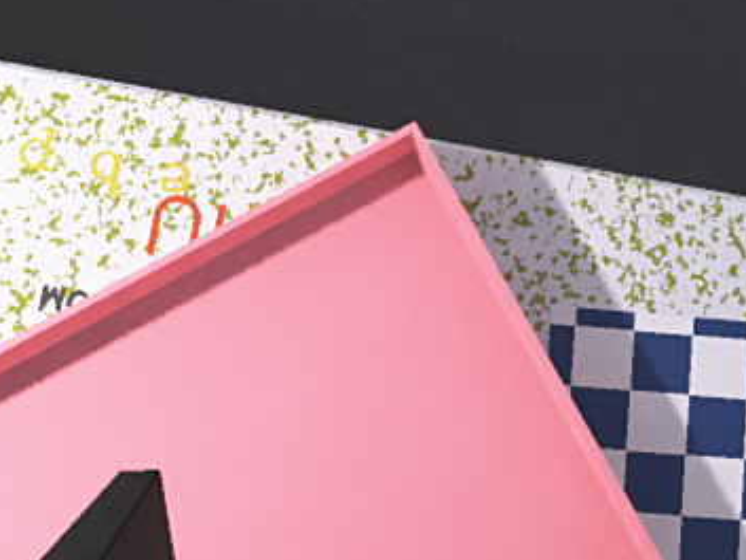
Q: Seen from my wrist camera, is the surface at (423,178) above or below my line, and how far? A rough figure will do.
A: 7 mm up
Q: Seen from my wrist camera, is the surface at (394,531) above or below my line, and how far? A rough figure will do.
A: 81 mm down
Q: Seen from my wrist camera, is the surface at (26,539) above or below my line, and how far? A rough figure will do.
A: 80 mm down
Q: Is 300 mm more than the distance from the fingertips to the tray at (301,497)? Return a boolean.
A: true
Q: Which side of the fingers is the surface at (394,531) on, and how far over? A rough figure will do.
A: 26 mm left
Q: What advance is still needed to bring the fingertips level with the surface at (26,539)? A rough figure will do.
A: 103 mm
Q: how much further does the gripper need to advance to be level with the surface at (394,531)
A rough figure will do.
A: 110 mm
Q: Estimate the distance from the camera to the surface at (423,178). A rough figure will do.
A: 255 mm
